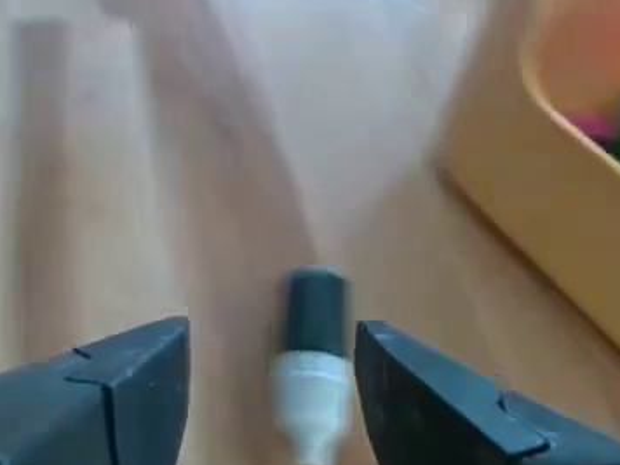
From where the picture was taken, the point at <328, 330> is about 6 in away.
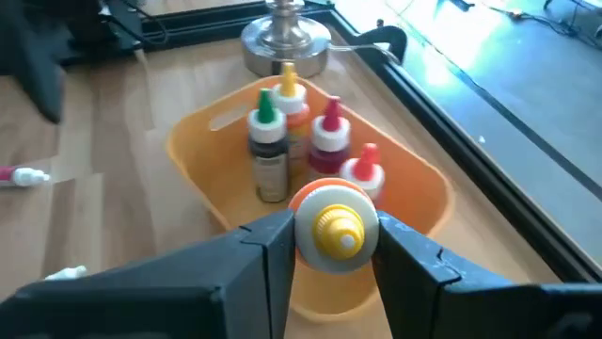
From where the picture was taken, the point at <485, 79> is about 72 in away.
